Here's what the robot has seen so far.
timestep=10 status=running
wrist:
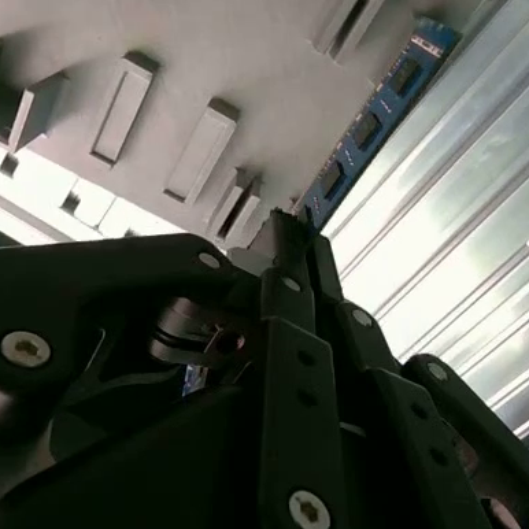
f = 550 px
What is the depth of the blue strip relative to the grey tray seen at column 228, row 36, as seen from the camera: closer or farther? Closer
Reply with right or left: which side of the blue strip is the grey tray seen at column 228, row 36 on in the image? Left
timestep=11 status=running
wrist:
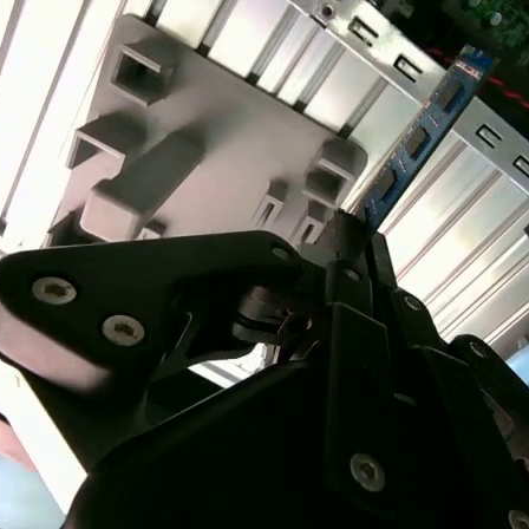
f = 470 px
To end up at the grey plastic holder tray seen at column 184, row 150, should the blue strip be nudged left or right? Left
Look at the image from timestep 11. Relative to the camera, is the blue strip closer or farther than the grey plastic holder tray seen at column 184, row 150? Closer
